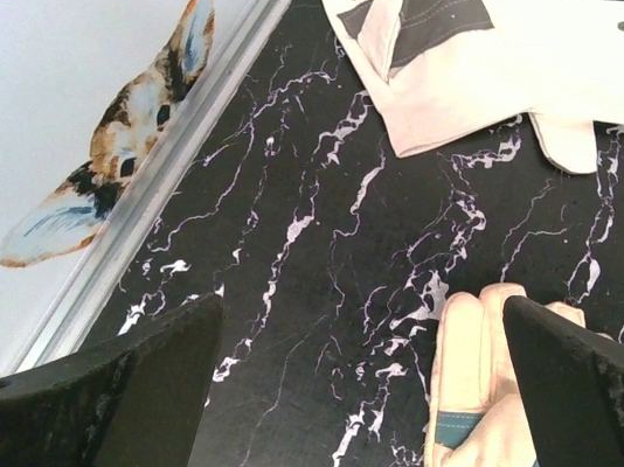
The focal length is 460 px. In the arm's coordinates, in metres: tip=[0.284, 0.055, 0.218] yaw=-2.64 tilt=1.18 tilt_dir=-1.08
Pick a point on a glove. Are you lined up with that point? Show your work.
Glove: pixel (479, 460)
Going straight down, the gripper lands at: (355, 356)
Error right in the picture ~ 0.085 m
Error up in the picture ~ -0.071 m
Picture right, in the arm's axes = (cos(yaw), sin(yaw)) = (cos(-2.64), sin(-2.64)) = (-0.877, -0.481)
Picture up, in the arm's axes = (-sin(yaw), cos(yaw)) = (0.481, -0.877)
Move = error right * picture right + error up * picture up = 0.085 * (-0.877, -0.481) + (-0.071) * (0.481, -0.877) = (-0.109, 0.021) m
Goal = tip + move = (0.284, 0.055) + (-0.109, 0.021) = (0.175, 0.076) m
Distance to move = sqrt((-0.109)**2 + 0.021**2) = 0.111 m
Lined up (within 0.02 m)? 0.111 >= 0.02, so no
